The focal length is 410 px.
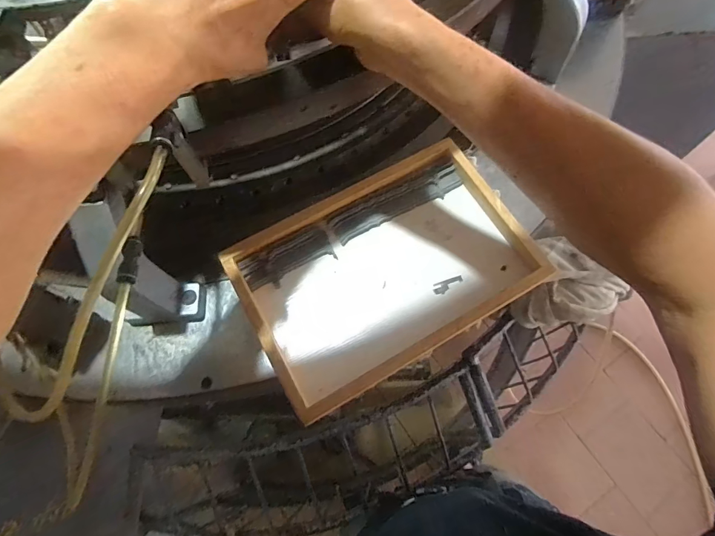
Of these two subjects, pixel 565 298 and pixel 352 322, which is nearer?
pixel 352 322

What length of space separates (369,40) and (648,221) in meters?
0.21

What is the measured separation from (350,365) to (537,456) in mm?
1452

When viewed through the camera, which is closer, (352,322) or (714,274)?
(714,274)

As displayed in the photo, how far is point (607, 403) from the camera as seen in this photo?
140.7cm

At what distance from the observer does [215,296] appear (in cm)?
46.5

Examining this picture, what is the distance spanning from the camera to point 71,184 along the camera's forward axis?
0.685 feet

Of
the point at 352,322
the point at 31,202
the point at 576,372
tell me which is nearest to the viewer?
the point at 31,202

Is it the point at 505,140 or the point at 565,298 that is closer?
the point at 505,140

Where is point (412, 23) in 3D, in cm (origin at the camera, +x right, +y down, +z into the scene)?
(3.5, -15.5, 25.9)

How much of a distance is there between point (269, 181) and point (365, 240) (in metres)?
0.14

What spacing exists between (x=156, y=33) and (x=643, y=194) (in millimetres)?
290

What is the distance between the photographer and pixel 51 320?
1.404 ft

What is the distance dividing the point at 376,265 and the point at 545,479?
1508 mm

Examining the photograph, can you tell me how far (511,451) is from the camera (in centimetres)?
156.8

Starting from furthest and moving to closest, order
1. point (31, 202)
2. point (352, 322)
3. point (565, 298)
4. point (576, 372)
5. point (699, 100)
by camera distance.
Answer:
point (576, 372) → point (699, 100) → point (565, 298) → point (352, 322) → point (31, 202)

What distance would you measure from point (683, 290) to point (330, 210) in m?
0.33

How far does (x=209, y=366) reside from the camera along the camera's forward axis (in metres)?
0.45

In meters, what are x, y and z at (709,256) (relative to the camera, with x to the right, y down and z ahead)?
(0.211, -0.007, 0.240)

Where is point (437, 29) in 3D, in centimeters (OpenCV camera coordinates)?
(5.1, -15.2, 25.9)

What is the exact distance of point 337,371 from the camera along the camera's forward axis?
0.42 metres

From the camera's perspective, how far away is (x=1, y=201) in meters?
0.18

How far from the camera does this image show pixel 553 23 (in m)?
0.47
